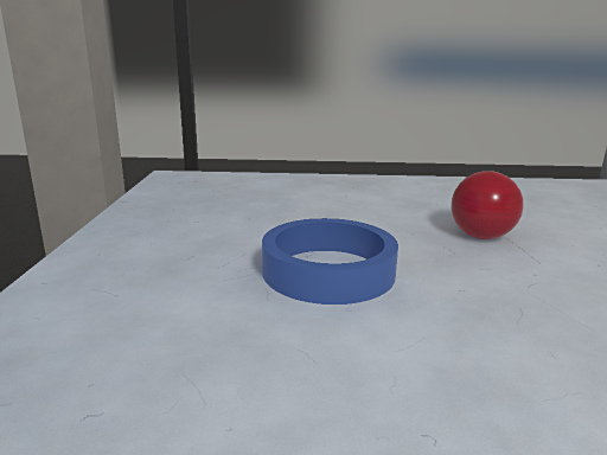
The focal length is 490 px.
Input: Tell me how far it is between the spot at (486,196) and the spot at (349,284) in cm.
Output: ~15.3 centimetres
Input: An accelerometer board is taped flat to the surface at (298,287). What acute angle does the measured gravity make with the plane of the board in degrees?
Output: ~0 deg
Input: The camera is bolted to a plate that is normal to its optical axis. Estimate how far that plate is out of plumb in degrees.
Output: ~20 deg
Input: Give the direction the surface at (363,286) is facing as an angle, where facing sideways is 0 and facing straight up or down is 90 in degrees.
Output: ~0 deg
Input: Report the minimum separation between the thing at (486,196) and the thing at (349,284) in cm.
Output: ~7.8 centimetres
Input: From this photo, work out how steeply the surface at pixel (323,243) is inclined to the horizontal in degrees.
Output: ~90 deg
